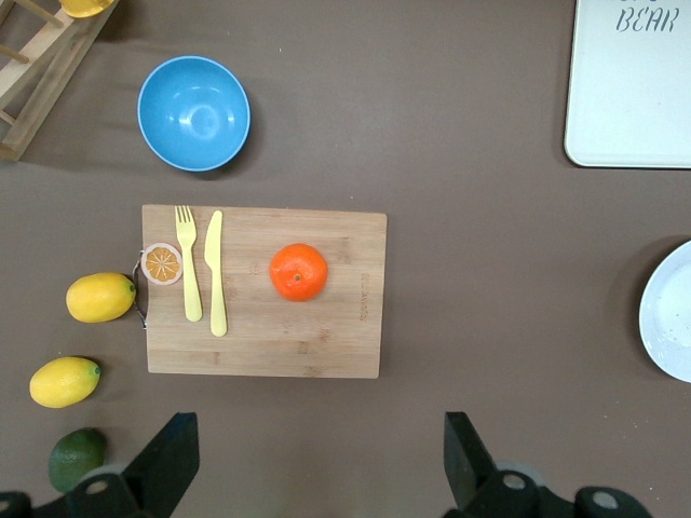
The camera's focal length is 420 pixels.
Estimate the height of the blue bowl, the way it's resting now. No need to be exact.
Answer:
2 inches
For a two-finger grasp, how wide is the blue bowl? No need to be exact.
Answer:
5 inches
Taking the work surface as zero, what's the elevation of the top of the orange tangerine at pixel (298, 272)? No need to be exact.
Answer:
3 inches
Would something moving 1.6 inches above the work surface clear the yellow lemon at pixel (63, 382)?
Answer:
No
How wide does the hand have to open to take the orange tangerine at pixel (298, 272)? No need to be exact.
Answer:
3 inches
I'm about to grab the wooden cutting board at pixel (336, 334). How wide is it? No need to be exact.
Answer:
13 inches
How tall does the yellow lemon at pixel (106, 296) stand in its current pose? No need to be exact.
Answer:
2 inches
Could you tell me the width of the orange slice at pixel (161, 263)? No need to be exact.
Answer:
2 inches
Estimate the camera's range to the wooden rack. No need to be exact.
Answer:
20 inches
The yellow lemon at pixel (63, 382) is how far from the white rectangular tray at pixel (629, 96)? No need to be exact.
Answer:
34 inches
